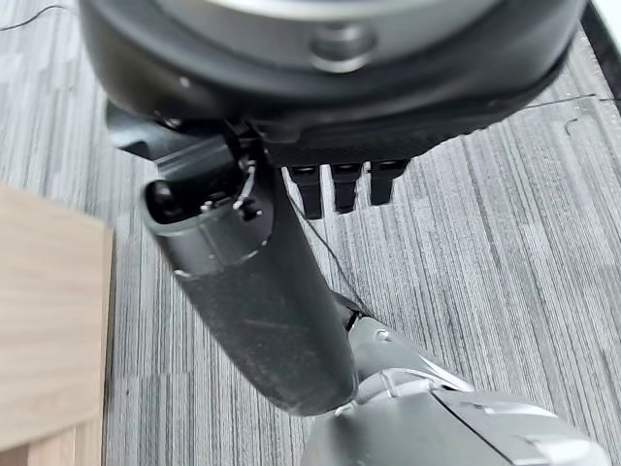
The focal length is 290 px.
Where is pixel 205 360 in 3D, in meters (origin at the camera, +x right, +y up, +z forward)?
(-0.230, -0.258, 0.642)

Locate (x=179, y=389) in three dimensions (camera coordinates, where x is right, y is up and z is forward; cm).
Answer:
(-28.6, -32.0, 64.0)

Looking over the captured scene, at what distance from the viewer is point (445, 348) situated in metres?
0.54

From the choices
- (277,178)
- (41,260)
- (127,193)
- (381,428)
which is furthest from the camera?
(127,193)

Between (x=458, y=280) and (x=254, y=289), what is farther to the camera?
(x=458, y=280)

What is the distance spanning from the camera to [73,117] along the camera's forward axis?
83.8cm

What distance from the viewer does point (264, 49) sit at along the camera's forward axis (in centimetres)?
4.1

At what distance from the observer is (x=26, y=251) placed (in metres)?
0.52

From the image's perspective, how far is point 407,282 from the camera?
58.7 centimetres

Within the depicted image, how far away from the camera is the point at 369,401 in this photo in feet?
0.68

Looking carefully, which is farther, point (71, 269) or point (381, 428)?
point (71, 269)

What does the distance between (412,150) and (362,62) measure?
1.12 inches

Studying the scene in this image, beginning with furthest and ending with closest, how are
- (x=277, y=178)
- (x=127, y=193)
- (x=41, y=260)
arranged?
1. (x=127, y=193)
2. (x=41, y=260)
3. (x=277, y=178)

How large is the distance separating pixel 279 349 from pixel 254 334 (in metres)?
0.01

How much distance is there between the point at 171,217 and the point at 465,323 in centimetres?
60.4

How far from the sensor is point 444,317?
1.832ft

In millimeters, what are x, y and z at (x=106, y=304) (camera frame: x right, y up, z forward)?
(-482, -145, 694)

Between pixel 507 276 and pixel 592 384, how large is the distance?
0.22 m

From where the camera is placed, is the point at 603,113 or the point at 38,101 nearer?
the point at 603,113

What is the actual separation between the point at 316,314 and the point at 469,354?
0.56 metres

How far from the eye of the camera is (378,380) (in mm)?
226

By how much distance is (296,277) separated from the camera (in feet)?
0.26

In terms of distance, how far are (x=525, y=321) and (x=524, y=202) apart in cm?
23.1
